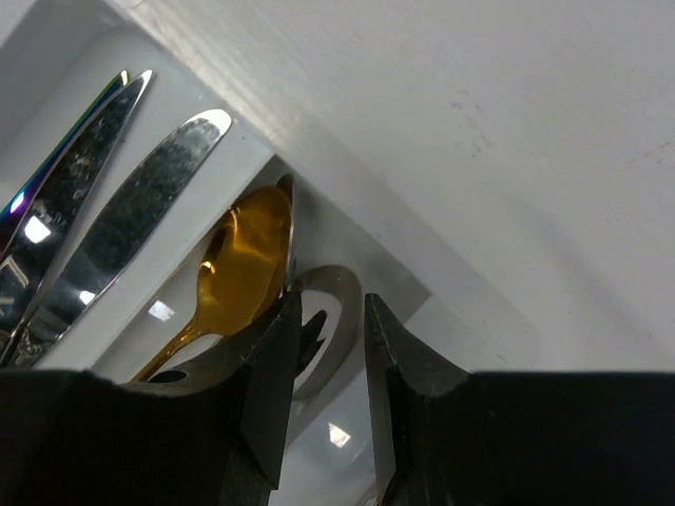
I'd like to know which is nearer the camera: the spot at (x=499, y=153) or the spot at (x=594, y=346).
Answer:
The spot at (x=499, y=153) is closer to the camera.
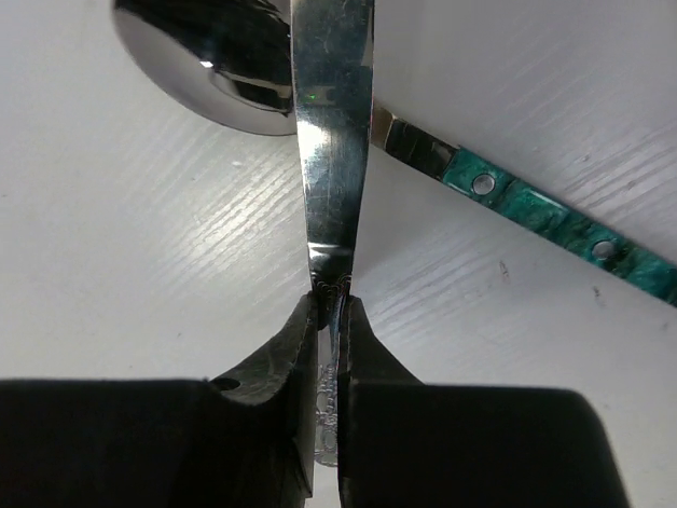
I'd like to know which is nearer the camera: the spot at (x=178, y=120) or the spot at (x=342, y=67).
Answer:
The spot at (x=342, y=67) is closer to the camera.
